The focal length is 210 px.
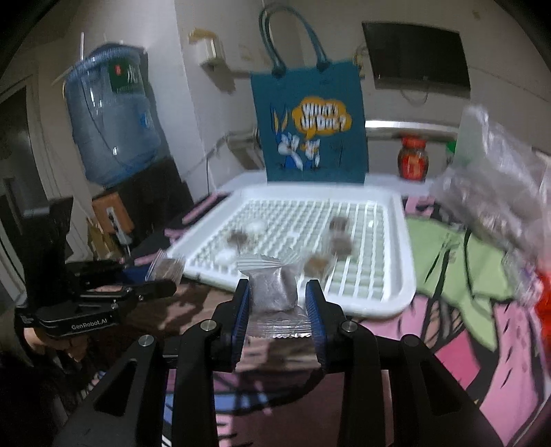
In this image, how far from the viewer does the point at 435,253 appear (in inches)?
9.26

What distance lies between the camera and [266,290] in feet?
0.41

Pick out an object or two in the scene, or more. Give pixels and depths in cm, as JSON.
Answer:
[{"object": "sealed grey sachet", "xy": [273, 292], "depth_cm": 12.3}]

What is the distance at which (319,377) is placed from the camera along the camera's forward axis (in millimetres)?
149

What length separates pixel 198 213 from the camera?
0.48 metres

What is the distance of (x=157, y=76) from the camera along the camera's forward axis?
465mm

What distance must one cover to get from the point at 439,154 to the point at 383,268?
0.47m

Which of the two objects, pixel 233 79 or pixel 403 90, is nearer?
pixel 233 79

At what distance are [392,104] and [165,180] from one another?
5.138 ft

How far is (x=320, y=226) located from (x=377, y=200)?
126mm

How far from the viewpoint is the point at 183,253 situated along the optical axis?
0.999ft

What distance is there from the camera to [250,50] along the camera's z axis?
26.63 inches

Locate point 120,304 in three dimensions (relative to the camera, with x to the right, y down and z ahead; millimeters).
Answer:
(-125, 59, 127)

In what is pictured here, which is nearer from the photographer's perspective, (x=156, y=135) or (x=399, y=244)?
(x=399, y=244)

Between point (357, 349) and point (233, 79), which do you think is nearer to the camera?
point (357, 349)

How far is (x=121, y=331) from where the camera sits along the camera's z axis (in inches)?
8.17

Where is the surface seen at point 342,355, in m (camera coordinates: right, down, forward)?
(0.023, 0.045, 0.064)

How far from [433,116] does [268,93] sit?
1453mm
